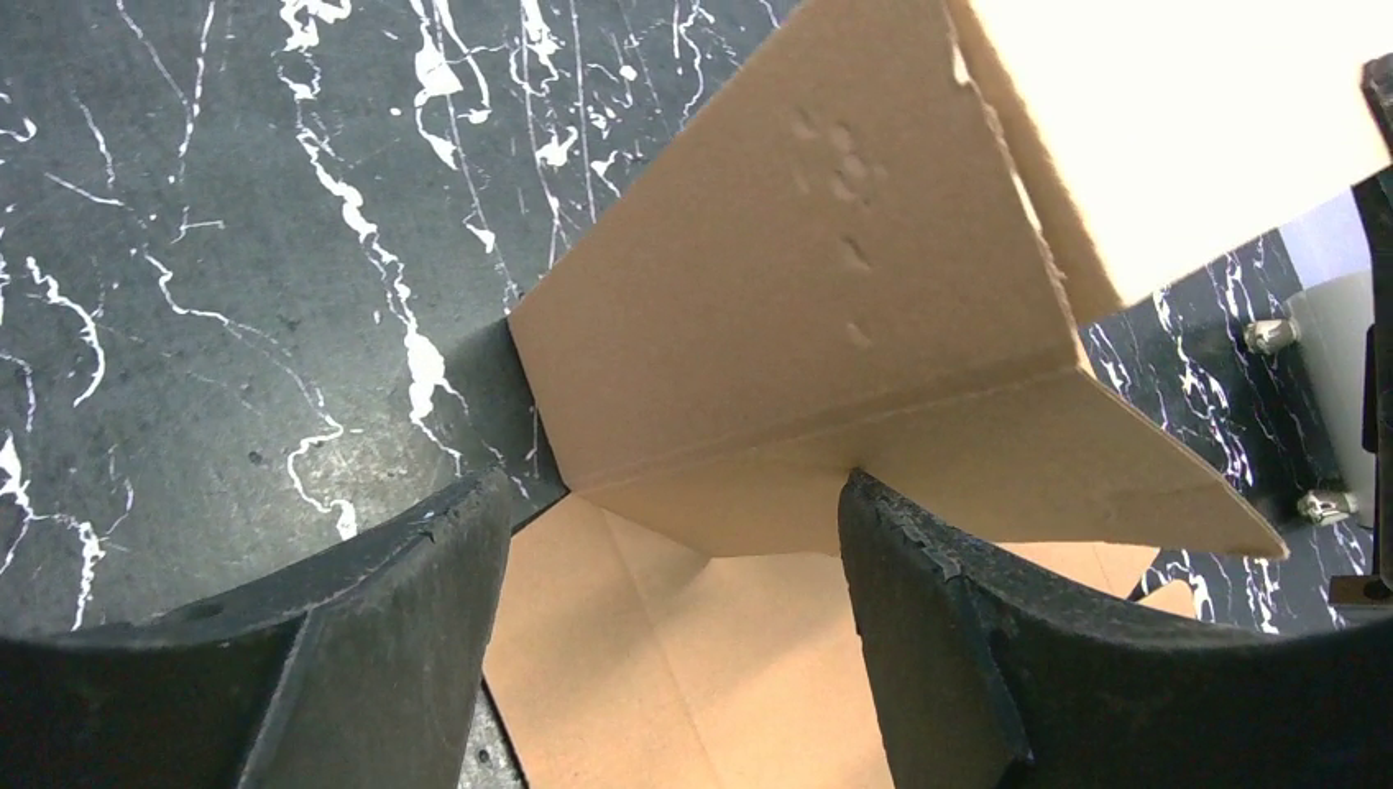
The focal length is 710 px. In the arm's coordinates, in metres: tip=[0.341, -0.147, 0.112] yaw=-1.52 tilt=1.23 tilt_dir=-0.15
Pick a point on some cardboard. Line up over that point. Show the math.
Cardboard: pixel (795, 324)
Going straight down, the gripper lands at: (528, 531)
Gap right in the image ≈ 0.006 m
Gap up in the image ≈ 0.024 m
Image right, in the arm's axes = (cos(yaw), sin(yaw)) = (cos(-1.52), sin(-1.52)) = (0.051, -0.999)
Image up, in the arm's axes = (-sin(yaw), cos(yaw)) = (0.999, 0.051)
Move = gap right · image right + gap up · image up = 0.006 · (0.051, -0.999) + 0.024 · (0.999, 0.051) = (0.024, -0.005) m
Goal = tip + move = (0.341, -0.147) + (0.024, -0.005) = (0.365, -0.152) m
Length of the move = √(0.024² + (-0.005)²) = 0.025 m
Lined up already (within 0.02 m)? 0.025 ≥ 0.02, so no
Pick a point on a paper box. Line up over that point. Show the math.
Paper box: pixel (960, 168)
Going straight down, the gripper lands at: (528, 531)
Gap right in the image ≈ 0.002 m
Gap up in the image ≈ 0.030 m
Image right, in the arm's axes = (cos(yaw), sin(yaw)) = (cos(-1.52), sin(-1.52)) = (0.051, -0.999)
Image up, in the arm's axes = (-sin(yaw), cos(yaw)) = (0.999, 0.051)
Move = gap right · image right + gap up · image up = 0.002 · (0.051, -0.999) + 0.030 · (0.999, 0.051) = (0.030, 0.000) m
Goal = tip + move = (0.341, -0.147) + (0.030, 0.000) = (0.371, -0.147) m
Length of the move = √(0.030² + 0.000²) = 0.030 m
Lined up already (within 0.02 m)? 0.030 ≥ 0.02, so no
